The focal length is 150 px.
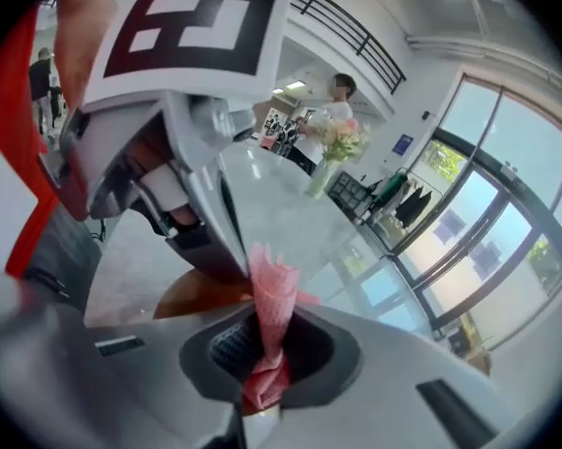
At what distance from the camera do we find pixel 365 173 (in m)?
2.90

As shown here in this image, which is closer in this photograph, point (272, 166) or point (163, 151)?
point (163, 151)

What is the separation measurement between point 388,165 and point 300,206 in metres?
3.10

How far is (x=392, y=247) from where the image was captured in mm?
2460

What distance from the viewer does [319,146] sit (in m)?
1.31

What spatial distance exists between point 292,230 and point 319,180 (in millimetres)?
291

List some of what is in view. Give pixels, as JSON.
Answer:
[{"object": "bowl", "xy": [193, 292]}, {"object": "bunched pink cloth", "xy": [273, 302]}]

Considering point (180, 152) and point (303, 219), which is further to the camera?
point (303, 219)

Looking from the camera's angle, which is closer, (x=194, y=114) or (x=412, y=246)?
(x=194, y=114)

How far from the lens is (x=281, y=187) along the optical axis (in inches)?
20.91

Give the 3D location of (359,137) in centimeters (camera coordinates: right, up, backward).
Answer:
(23.1, 25.6, -36.5)

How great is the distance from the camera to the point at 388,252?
2.47 m

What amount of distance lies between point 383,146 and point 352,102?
6.057ft

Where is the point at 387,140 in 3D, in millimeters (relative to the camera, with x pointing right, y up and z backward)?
(2268, 1789, -2469)

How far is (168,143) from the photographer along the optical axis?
119mm

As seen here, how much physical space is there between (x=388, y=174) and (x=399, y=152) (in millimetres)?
520

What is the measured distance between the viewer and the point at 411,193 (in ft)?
6.97

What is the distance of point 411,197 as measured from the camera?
205.6 cm
